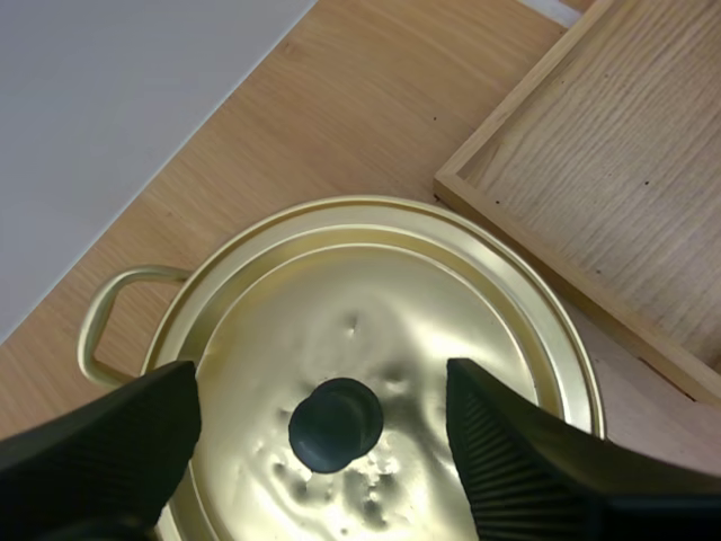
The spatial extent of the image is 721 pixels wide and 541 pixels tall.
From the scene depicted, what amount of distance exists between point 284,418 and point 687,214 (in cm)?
20.9

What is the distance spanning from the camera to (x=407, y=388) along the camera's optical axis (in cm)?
15.4

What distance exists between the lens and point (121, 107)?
0.982 feet

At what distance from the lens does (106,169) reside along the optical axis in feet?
0.95

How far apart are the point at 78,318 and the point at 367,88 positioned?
0.751ft

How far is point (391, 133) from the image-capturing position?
10.18 inches

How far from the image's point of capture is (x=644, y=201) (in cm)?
21.6

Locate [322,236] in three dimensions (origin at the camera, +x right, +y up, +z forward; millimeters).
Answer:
(-17, 11, 175)

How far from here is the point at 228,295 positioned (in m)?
0.18

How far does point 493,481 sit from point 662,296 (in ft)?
0.56

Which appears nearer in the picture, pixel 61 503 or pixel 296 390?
pixel 61 503

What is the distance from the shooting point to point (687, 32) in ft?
0.75

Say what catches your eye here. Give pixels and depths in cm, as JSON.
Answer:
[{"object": "black lid knob", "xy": [336, 424], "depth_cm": 13.1}]

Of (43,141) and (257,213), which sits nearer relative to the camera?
(257,213)

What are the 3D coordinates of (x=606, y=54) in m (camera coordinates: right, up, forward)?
(0.130, 0.113, 0.235)

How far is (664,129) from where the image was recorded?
22.1 centimetres
